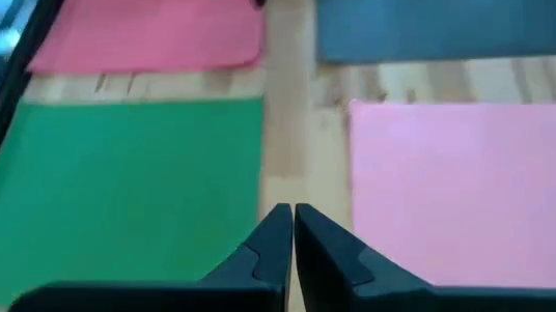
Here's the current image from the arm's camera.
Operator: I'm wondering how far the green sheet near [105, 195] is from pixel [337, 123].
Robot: 25.4 centimeters.
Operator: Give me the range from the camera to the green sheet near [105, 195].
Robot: 33.9 centimeters.
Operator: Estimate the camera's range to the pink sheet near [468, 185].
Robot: 31.8 centimeters.
